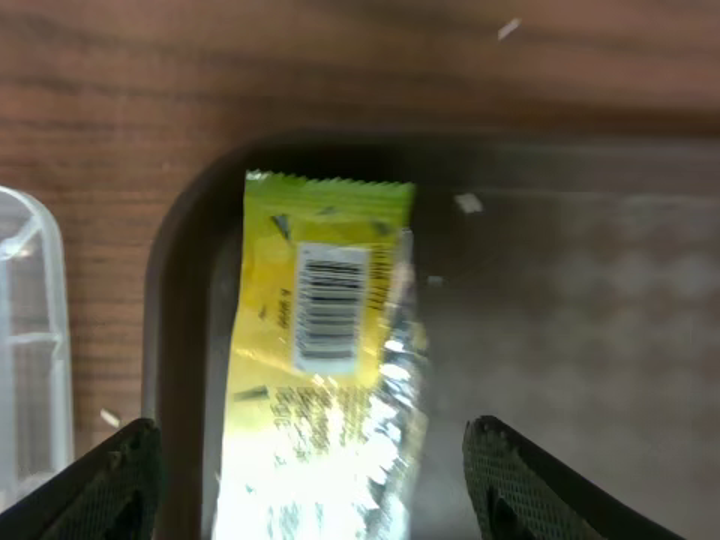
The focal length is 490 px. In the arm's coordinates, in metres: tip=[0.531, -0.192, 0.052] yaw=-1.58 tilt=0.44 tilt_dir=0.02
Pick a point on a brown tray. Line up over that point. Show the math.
Brown tray: at (600, 287)
Going straight down, the gripper lands at: (307, 401)
Gap right in the image ~ 0.089 m
Gap up in the image ~ 0.029 m
Image right, in the arm's axes = (cos(yaw), sin(yaw)) = (cos(-1.58), sin(-1.58)) = (-0.009, -1.000)
Image up, in the arm's axes = (-sin(yaw), cos(yaw)) = (1.000, -0.009)
Move = gap right * image right + gap up * image up = 0.089 * (-0.009, -1.000) + 0.029 * (1.000, -0.009) = (0.028, -0.089) m
Goal = tip + move = (0.531, -0.192) + (0.028, -0.089) = (0.559, -0.281) m
Length of the move = sqrt(0.028**2 + (-0.089)**2) = 0.093 m
Lined up before moving (within 0.02 m)? 0.093 >= 0.02, so no
